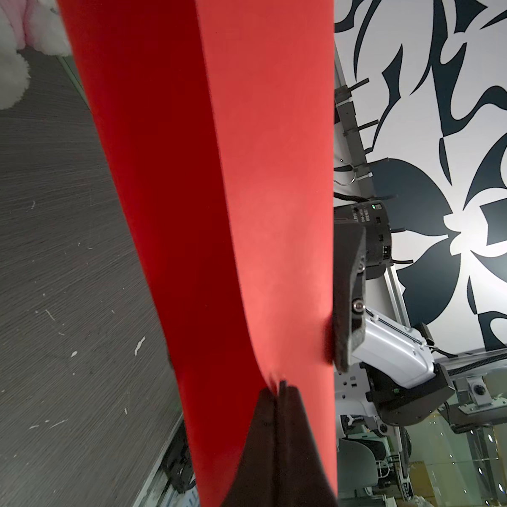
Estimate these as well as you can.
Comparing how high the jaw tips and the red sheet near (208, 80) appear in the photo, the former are lower.
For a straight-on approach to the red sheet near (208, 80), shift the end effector 1 centimetre to the left and 9 centimetres up.
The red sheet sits 6 centimetres from the camera.
